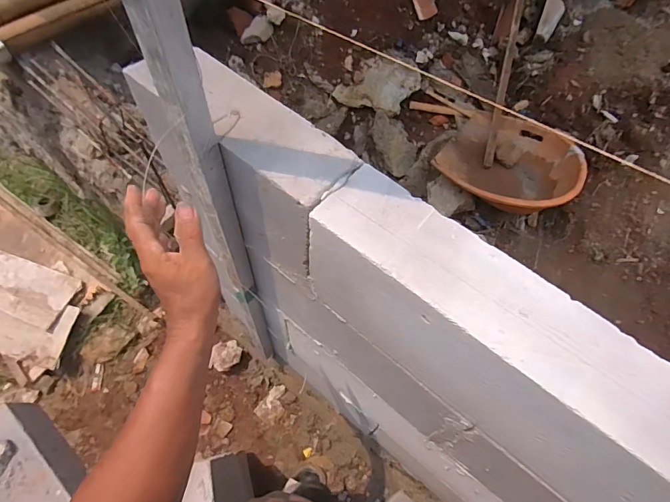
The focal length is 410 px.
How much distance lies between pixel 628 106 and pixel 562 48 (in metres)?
0.320

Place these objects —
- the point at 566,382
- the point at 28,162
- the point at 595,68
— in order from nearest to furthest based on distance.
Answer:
the point at 566,382 → the point at 595,68 → the point at 28,162

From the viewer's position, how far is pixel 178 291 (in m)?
0.365

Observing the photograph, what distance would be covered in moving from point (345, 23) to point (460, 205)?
68.7cm

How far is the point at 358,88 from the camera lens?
135.3 cm

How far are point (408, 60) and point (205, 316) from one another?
4.348 feet

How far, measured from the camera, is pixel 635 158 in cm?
133.4

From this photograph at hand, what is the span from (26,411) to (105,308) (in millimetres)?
608

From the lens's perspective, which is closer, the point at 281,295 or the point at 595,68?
the point at 281,295

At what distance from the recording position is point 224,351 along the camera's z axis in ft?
4.238

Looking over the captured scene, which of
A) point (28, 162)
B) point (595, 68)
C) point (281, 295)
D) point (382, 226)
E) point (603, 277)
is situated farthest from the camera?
point (28, 162)

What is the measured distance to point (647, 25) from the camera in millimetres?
1459

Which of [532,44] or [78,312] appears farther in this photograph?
[532,44]

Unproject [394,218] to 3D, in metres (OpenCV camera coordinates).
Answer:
(0.064, -0.035, 0.436)

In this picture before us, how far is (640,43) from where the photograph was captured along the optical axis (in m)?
1.429

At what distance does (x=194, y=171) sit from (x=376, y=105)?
3.297ft

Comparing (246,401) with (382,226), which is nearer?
(382,226)

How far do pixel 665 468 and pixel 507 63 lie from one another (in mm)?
1440

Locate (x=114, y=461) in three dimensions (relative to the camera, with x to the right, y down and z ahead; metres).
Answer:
(-0.182, 0.173, 0.336)

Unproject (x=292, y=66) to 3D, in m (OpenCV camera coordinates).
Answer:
(-0.138, -0.601, 1.336)

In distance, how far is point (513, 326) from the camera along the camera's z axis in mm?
380

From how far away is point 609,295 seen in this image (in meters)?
1.249

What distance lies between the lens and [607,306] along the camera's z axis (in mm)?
1246
